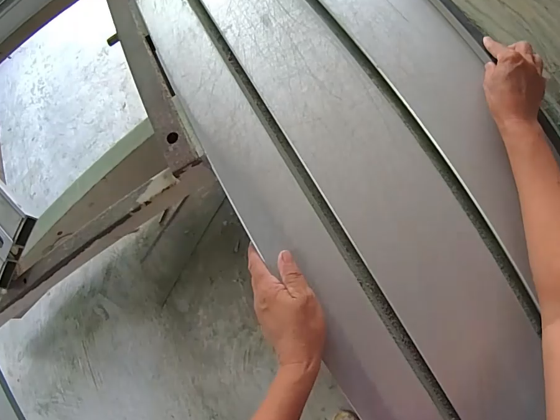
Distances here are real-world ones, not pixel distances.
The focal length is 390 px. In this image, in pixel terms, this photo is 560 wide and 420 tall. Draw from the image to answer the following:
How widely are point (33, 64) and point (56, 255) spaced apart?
1489 mm

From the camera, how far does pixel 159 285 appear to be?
4.026 feet

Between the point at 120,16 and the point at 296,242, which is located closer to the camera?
the point at 296,242

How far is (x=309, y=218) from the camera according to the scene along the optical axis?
41.5cm

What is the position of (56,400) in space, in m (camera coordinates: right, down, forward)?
(-0.844, 0.677, 1.110)

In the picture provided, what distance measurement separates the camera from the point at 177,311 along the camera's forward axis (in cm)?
120.8

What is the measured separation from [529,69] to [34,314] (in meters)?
1.58

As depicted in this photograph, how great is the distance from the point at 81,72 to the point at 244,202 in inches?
56.76

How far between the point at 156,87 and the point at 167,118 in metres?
0.06

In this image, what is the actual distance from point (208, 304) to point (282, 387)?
3.014ft

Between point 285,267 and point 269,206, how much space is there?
73mm

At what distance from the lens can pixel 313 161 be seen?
0.43 m

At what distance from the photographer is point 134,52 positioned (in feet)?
1.64

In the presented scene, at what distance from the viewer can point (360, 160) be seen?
1.390ft

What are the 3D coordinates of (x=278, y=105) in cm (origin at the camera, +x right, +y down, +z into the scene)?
(-0.3, -12.4, 45.0)

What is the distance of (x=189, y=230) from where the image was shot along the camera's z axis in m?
1.27

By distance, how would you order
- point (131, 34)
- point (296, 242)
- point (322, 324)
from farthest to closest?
point (131, 34), point (296, 242), point (322, 324)

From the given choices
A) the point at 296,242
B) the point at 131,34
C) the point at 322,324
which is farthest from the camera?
the point at 131,34

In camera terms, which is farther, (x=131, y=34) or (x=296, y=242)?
(x=131, y=34)

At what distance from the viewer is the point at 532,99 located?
1.131ft

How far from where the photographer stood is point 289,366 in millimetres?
347

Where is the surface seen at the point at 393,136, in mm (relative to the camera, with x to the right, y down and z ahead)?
(128, -85, 422)
